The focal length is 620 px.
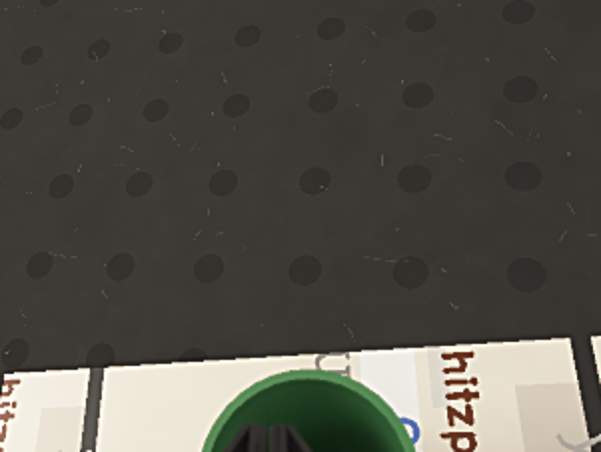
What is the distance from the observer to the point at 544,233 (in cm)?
31.6

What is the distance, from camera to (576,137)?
0.337 meters

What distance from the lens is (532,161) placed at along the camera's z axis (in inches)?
13.20

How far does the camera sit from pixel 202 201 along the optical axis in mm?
365

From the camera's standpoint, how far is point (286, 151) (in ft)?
1.212

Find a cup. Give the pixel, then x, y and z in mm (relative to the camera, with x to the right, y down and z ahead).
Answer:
(340, 449), at (17, 98, 268)

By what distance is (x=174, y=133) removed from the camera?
39.3 centimetres
